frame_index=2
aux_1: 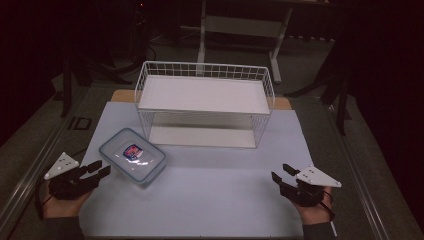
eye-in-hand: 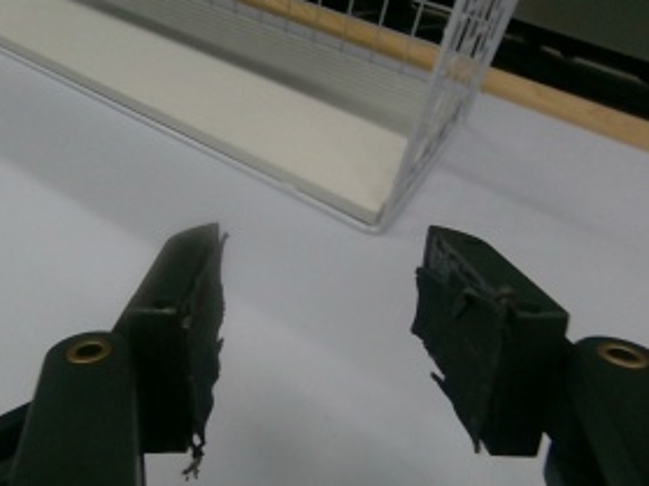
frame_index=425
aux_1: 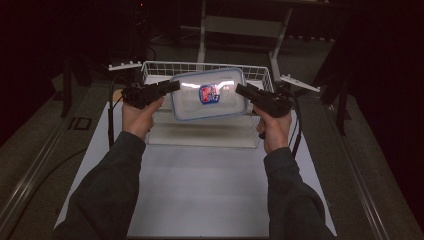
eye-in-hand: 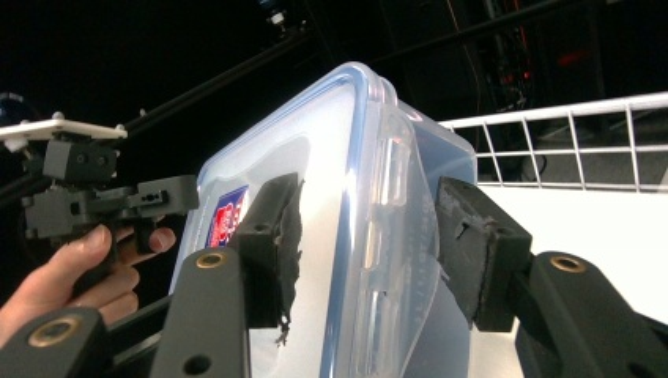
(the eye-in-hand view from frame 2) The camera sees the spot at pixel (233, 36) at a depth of 0.40 m.
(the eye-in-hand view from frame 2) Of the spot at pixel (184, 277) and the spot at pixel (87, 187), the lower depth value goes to the spot at pixel (184, 277).
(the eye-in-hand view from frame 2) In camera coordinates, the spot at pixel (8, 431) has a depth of 0.06 m.
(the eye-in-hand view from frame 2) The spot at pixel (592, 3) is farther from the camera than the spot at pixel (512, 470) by 1.29 m.
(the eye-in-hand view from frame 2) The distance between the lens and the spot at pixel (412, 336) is 0.25 m.
